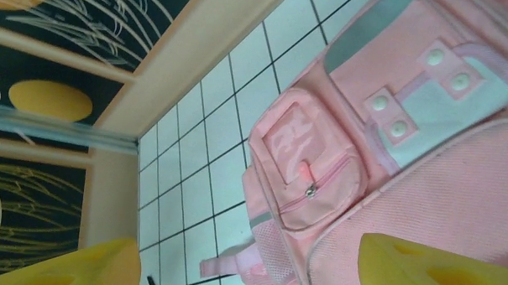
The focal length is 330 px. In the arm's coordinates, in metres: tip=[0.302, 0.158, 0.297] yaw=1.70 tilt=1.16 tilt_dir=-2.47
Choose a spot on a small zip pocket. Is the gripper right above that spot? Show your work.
Small zip pocket: at (309, 168)
Where the gripper would land: (496, 268)
Offset right in the picture ≈ -0.140 m
Offset up in the picture ≈ 0.108 m
Picture right, in the arm's axes = (cos(yaw), sin(yaw)) = (cos(1.70), sin(1.70)) = (-0.129, 0.992)
Picture up, in the arm's axes = (-sin(yaw), cos(yaw)) = (-0.992, -0.129)
Move = offset right × picture right + offset up × picture up = -0.140 × (-0.129, 0.992) + 0.108 × (-0.992, -0.129) = (-0.089, -0.153) m
New position = tip + move = (0.302, 0.158) + (-0.089, -0.153) = (0.213, 0.005) m
Distance to move = √((-0.089)² + (-0.153)²) = 0.177 m
Lined up (within 0.02 m)? 0.177 ≥ 0.02, so no
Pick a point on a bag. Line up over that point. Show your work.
Bag: at (385, 140)
Where the gripper would land: (496, 268)
Offset right in the picture ≈ -0.052 m
Offset up in the picture ≈ 0.111 m
Picture right, in the arm's axes = (cos(yaw), sin(yaw)) = (cos(1.70), sin(1.70)) = (-0.129, 0.992)
Picture up, in the arm's axes = (-sin(yaw), cos(yaw)) = (-0.992, -0.129)
Move = offset right × picture right + offset up × picture up = -0.052 × (-0.129, 0.992) + 0.111 × (-0.992, -0.129) = (-0.103, -0.066) m
New position = tip + move = (0.302, 0.158) + (-0.103, -0.066) = (0.199, 0.092) m
Distance to move = √((-0.103)² + (-0.066)²) = 0.122 m
Already lined up (within 0.02 m)? 0.122 ≥ 0.02, so no
